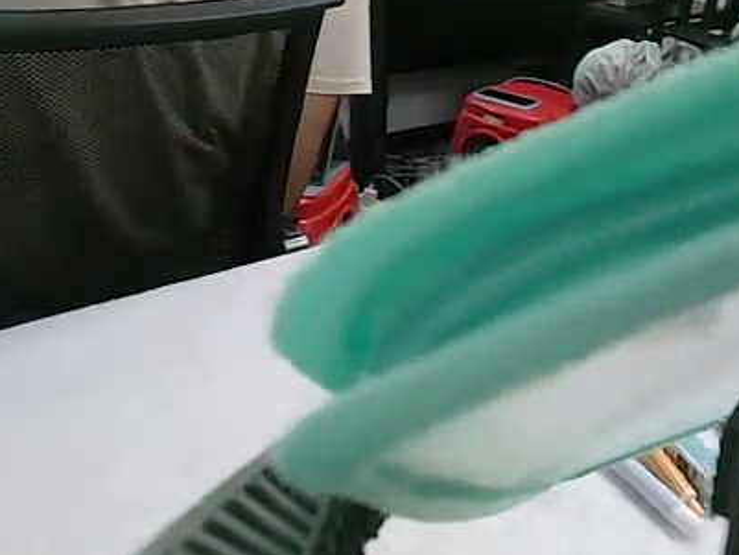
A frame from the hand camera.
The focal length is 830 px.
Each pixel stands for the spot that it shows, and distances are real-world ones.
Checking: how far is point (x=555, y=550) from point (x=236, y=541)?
Approximately 0.341 m.
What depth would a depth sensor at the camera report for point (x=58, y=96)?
0.657 m from the camera.
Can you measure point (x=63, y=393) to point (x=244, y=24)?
I get 0.320 m.
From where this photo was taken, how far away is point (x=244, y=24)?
The camera is 0.679 m from point (x=244, y=24).
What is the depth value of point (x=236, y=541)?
The depth is 0.097 m.
